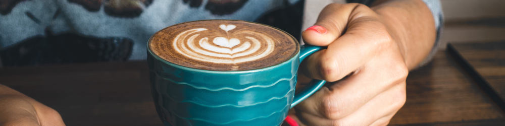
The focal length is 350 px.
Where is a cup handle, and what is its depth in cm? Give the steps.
Position in the image: (313, 82)
Edges: (304, 99), (311, 46)
Size in the image = sqrt((311 - 304)^2 + (99 - 46)^2) = 53 px
Actual size ≈ 3.6 cm
Distance = focal length * actual size / size in the image = 350 * 3.6 / 53 = 23.8 cm
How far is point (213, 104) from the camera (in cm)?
18.7
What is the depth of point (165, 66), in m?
0.18
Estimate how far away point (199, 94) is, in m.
0.18
